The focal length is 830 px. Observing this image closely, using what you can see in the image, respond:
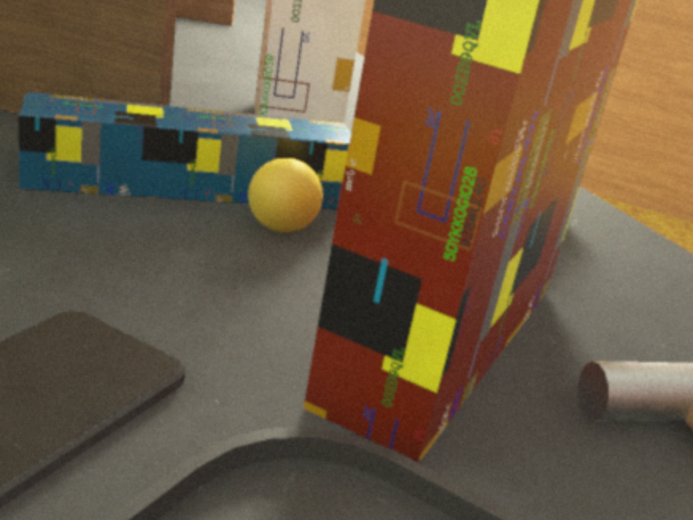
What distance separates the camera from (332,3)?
0.607m

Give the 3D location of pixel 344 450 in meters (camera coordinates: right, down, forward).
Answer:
(-0.001, 0.072, 0.312)

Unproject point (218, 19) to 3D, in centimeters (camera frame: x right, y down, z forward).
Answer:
(-14.2, -26.7, 93.4)

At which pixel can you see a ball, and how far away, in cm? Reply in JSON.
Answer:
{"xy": [285, 194], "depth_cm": 46.7}

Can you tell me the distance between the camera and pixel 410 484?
304 mm

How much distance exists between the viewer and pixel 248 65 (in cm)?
81.1

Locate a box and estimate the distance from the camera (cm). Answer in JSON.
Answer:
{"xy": [167, 150], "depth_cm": 49.3}

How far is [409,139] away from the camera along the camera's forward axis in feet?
0.923

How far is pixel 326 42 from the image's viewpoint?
62.0 cm

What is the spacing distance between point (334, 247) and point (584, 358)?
17.6 cm

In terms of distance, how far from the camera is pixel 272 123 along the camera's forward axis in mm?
525

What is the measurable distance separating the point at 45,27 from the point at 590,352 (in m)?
0.399

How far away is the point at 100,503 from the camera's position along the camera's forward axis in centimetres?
28.4

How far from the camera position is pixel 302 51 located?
2.037 feet

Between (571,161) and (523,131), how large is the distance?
0.119 meters
